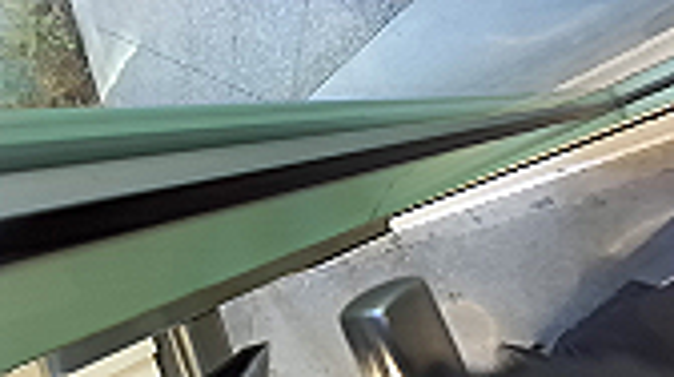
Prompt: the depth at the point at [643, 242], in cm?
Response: I'd estimate 86.8 cm.

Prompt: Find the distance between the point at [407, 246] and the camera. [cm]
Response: It's about 142.2 cm away.

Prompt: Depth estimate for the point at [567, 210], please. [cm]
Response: Somewhere near 98.2 cm.

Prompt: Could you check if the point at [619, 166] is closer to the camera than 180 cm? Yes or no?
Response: yes

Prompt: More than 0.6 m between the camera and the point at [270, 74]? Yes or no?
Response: yes

